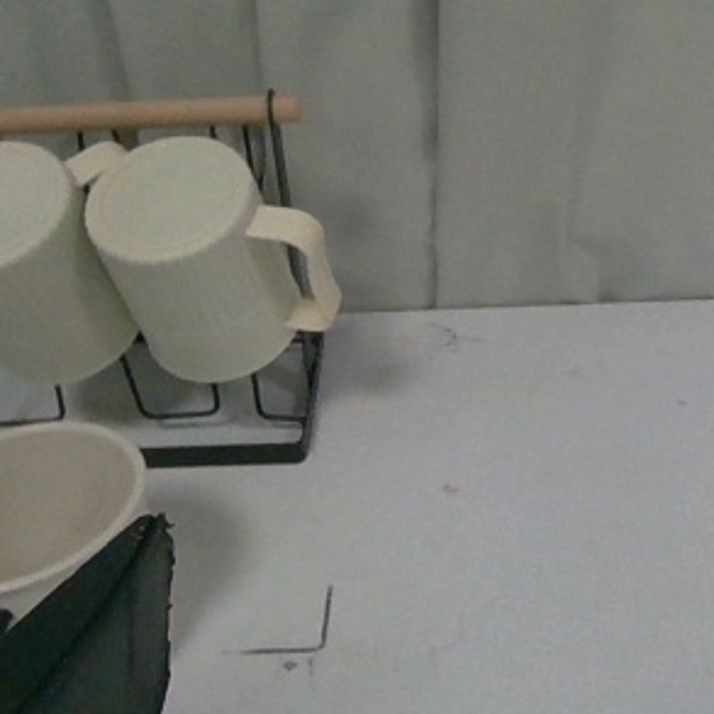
the white cup @ (186, 232) physical width = 84 mm.
